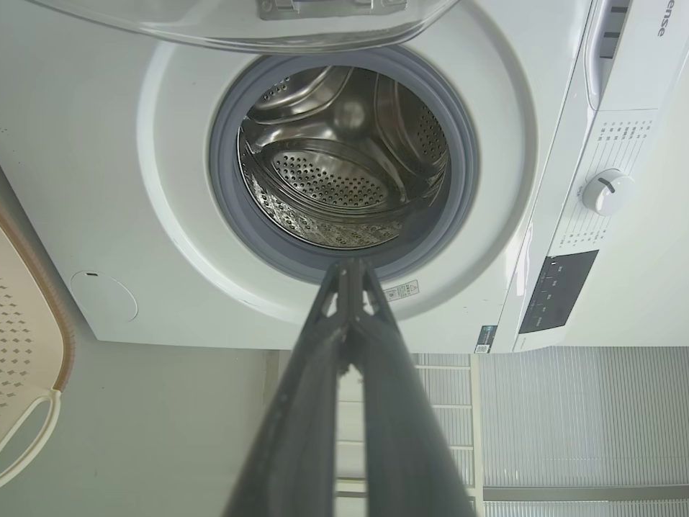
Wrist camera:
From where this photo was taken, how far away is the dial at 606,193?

42.7 cm or so.

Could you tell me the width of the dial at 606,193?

I'd say 5.7 cm.

